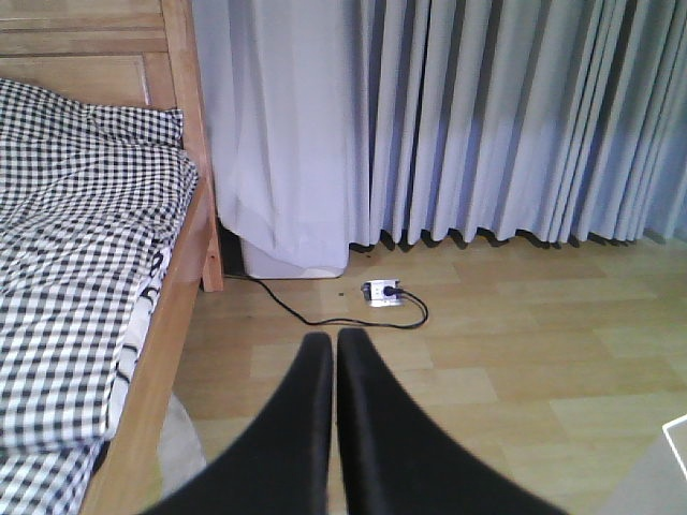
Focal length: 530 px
Of the surface at x=240, y=308 and the surface at x=38, y=397, which is a longer way from the camera?
Answer: the surface at x=240, y=308
Which is farther from the spot the photo was taken from, the surface at x=369, y=231 or the surface at x=437, y=44?
Answer: the surface at x=369, y=231
Estimate the camera's range to the surface at x=468, y=230. Roughly is fine. Say it as you would aloud.
Answer: one hundred ninety-two centimetres
Distance between the surface at x=468, y=230 and the surface at x=521, y=152 please
Roughly is fine. Say it as you would aloud.
Answer: thirty-two centimetres
